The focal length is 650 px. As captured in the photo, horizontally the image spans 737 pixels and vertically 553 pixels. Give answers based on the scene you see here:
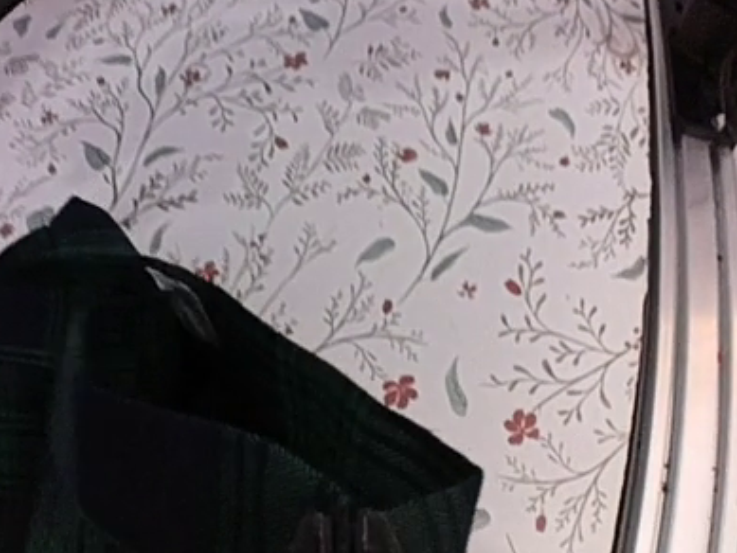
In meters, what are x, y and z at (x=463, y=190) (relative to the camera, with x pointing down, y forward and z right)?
(-0.051, 0.382, 0.057)

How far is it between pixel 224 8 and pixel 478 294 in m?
0.305

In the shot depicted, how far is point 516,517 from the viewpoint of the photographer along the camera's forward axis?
0.285m

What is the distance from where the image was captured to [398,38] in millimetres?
453

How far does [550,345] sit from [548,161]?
128 mm

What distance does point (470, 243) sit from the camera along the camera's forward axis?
36.3 cm

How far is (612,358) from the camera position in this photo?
32.8 centimetres

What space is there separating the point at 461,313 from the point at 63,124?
29.3 cm

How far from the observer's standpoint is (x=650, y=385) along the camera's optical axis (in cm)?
32.1

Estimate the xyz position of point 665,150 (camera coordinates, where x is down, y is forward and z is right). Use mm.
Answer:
(-82, 405, 205)

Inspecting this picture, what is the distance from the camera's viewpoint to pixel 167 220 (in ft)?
1.195

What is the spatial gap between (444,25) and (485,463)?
32.5 centimetres

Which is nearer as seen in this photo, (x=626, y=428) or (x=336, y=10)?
(x=626, y=428)

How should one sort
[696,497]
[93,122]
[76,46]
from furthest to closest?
[76,46] → [93,122] → [696,497]

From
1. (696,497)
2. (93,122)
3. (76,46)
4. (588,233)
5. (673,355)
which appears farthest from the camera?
(76,46)

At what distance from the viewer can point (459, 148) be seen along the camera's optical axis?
39.9 cm

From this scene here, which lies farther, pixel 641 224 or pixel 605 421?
pixel 641 224

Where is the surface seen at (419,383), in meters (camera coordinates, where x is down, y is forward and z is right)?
(0.054, 0.320, 0.026)

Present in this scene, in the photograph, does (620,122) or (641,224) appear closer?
(641,224)

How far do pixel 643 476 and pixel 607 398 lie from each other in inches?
1.78

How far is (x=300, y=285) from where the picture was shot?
1.134 ft

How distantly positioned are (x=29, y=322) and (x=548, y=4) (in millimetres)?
448

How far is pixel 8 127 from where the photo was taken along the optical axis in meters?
0.400
